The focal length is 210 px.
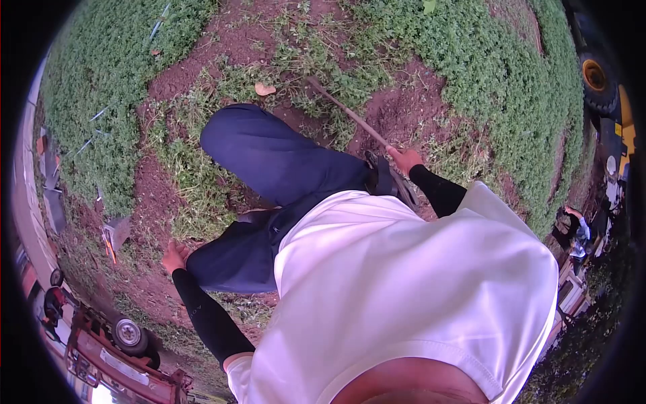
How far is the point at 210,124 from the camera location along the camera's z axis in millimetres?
341

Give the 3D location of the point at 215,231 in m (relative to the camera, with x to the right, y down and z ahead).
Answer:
(-0.517, 0.144, 0.845)

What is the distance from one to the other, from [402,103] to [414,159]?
36.2 cm

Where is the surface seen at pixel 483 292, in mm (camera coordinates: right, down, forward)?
(122, 73, 116)

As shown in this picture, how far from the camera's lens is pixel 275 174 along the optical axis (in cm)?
39.9

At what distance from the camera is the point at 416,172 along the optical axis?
512 mm

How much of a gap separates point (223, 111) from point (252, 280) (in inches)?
15.90

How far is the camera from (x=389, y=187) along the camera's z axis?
0.39m

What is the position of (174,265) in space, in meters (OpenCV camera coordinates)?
(-0.411, 0.174, 0.419)

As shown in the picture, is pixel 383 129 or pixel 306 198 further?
pixel 383 129

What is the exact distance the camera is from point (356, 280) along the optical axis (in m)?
0.21

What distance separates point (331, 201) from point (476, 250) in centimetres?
27.8

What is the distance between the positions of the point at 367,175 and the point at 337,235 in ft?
0.68

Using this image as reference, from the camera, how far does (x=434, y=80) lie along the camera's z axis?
0.75 metres

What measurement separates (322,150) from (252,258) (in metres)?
0.31

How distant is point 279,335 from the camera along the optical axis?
193mm

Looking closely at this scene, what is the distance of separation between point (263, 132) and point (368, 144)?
1.871 ft

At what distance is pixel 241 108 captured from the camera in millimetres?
347

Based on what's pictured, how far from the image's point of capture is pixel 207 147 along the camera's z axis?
0.35 meters
